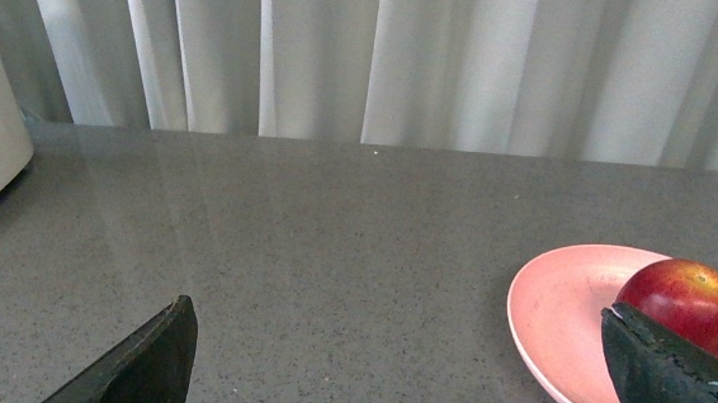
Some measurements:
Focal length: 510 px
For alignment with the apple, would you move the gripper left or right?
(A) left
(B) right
(B)
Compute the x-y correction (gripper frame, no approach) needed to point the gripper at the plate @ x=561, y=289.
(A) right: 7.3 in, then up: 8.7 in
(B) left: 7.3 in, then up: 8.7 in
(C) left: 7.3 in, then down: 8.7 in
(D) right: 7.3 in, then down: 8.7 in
(D)
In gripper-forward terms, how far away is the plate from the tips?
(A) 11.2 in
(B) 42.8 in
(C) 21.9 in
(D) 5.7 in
(A)
